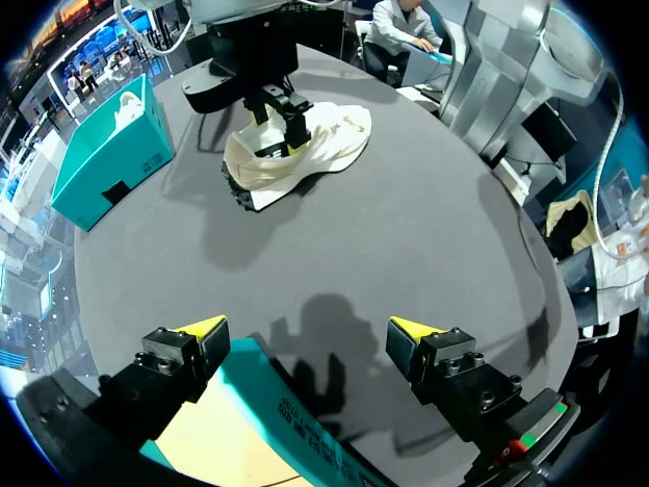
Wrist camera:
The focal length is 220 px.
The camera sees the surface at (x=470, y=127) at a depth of 59.9 cm.
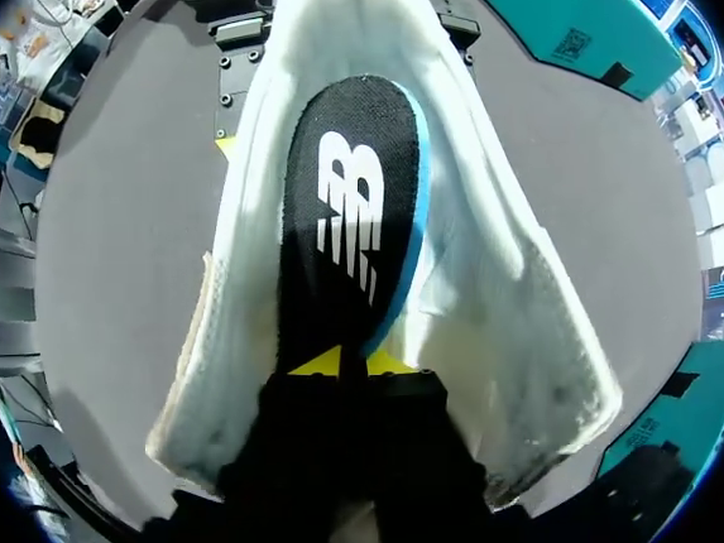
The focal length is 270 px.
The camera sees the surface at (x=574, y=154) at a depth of 15.6 cm.
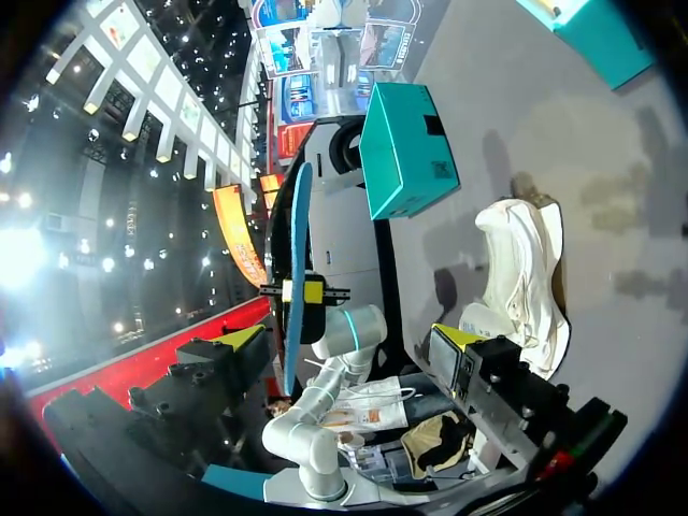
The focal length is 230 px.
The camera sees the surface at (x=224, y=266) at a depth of 671.3 cm.
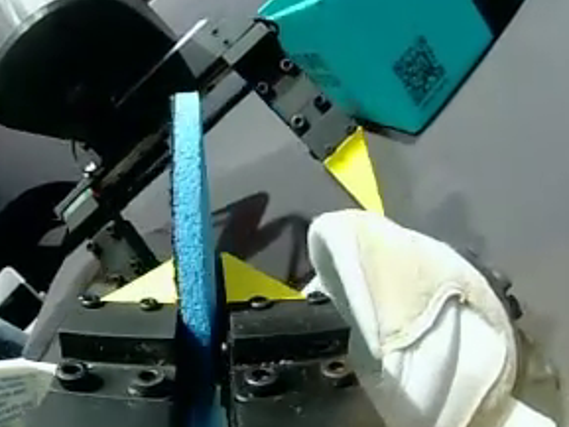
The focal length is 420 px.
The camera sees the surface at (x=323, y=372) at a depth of 8.0 cm.
